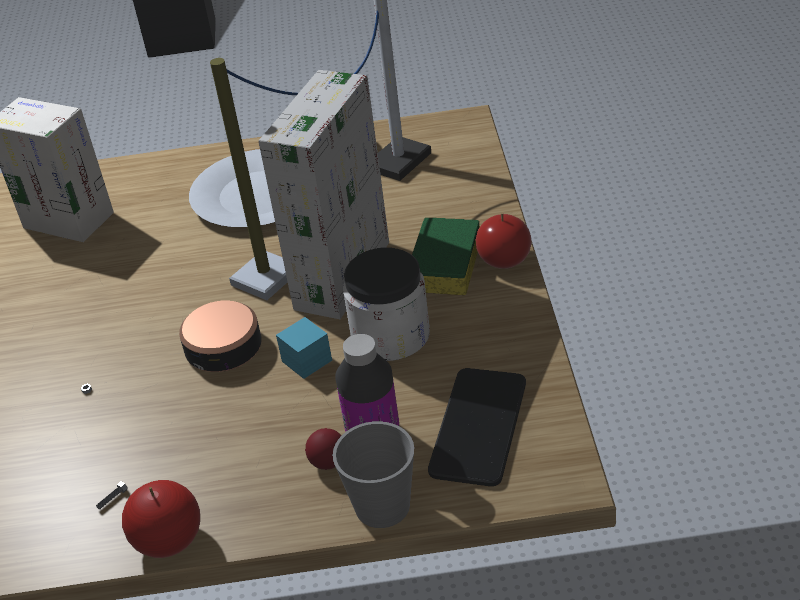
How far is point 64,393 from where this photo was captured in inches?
49.49

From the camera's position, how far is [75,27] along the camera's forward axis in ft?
11.65

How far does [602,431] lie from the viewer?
2106 millimetres

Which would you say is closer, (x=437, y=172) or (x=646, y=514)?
(x=437, y=172)

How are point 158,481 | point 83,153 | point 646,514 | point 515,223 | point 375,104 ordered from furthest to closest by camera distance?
point 375,104, point 646,514, point 83,153, point 515,223, point 158,481

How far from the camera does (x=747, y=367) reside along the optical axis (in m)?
2.19

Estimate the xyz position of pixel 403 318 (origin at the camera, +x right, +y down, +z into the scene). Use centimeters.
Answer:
(0.4, 1.9, 120.5)

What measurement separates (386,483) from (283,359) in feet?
0.90

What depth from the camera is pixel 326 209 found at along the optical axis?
1.22m

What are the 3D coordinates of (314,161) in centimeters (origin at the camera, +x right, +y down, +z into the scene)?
(-8.5, -13.8, 117.1)

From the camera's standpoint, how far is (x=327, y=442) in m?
1.11

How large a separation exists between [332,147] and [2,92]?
7.763 feet

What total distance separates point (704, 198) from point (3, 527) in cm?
186.6

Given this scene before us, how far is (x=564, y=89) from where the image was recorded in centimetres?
300.5

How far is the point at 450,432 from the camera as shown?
1.15 meters

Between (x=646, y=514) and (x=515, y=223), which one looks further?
(x=646, y=514)

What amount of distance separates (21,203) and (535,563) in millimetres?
985
